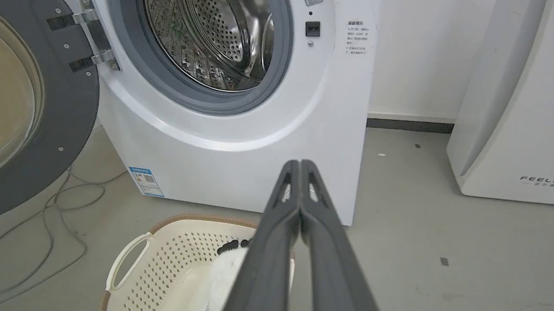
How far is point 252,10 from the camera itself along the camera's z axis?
756mm

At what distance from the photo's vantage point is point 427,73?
83.5 centimetres

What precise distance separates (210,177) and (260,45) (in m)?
0.440

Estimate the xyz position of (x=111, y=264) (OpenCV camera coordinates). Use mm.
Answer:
(-406, 268, 668)

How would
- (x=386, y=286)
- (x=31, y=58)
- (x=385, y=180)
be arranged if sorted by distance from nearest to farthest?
(x=31, y=58) → (x=386, y=286) → (x=385, y=180)

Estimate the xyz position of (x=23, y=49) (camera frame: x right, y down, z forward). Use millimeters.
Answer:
(-405, -169, 426)

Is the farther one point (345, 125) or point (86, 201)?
point (86, 201)

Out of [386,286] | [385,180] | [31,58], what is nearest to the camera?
[31,58]

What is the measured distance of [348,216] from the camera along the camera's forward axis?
2.039ft

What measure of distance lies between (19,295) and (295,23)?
0.857 metres

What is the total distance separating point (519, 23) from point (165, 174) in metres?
0.853

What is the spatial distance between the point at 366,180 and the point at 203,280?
20.70 inches

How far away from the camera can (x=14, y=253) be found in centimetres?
72.5

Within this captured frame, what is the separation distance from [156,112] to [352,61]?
0.439 meters

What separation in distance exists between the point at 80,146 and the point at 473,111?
91.9cm

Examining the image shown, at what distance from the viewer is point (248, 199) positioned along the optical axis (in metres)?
0.683

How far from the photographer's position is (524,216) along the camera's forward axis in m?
0.630

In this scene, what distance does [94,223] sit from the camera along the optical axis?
0.782 metres

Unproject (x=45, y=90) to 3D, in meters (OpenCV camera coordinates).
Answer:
(-0.399, -0.113, 0.466)

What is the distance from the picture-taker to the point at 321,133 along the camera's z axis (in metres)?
0.490

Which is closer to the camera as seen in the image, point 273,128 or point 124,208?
point 273,128

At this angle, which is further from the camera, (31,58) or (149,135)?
(149,135)

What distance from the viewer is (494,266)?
54.6 cm
